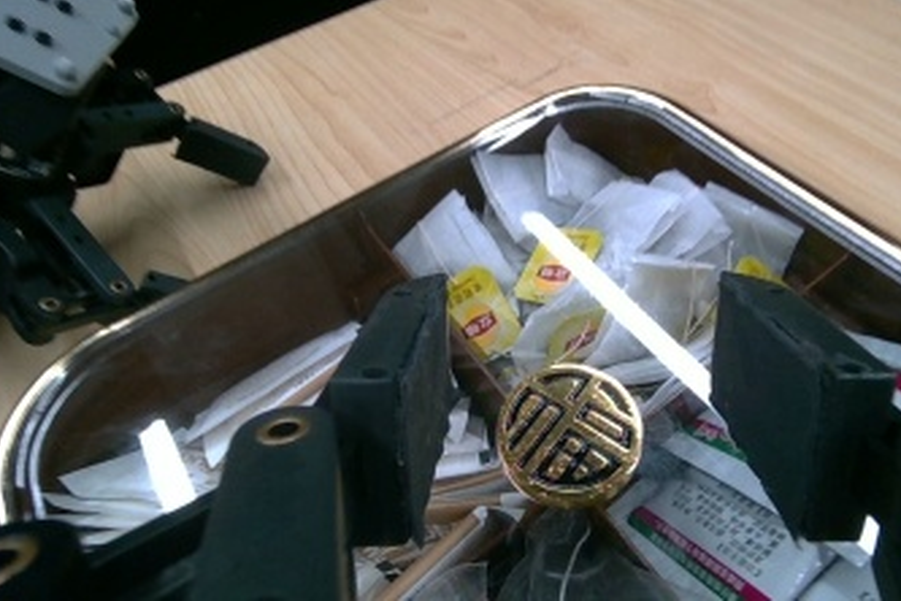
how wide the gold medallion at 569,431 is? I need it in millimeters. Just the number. 32
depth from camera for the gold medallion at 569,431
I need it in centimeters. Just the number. 13.4
